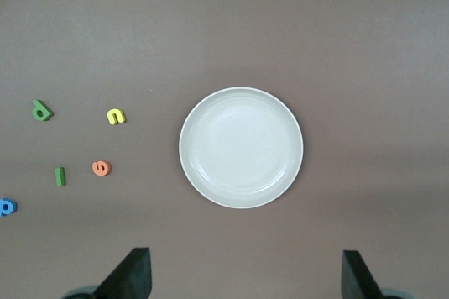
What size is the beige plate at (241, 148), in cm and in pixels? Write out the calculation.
Real span ~ 20.0 cm
Edge pixels: (179, 148), (303, 148)
Span in pixels = 303 - 179 = 124 px
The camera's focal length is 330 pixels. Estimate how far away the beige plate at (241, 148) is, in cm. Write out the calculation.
Distance from the camera = focal length * real span / span in pixels = 330 * 20.0 / 124 = 53.2 cm
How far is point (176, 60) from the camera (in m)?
0.52
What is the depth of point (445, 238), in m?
0.58
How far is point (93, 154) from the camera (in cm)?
54.7
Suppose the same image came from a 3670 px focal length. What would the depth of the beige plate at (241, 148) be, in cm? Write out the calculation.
Distance from the camera = focal length * real span / span in pixels = 3670 * 20.0 / 124 = 591.9 cm
